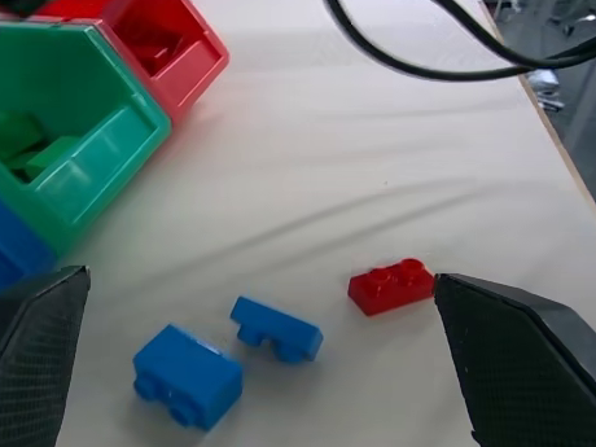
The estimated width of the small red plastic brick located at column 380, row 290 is 17mm.
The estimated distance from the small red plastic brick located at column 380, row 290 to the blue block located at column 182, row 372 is 86mm.
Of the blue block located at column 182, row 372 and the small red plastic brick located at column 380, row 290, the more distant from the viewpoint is the small red plastic brick.
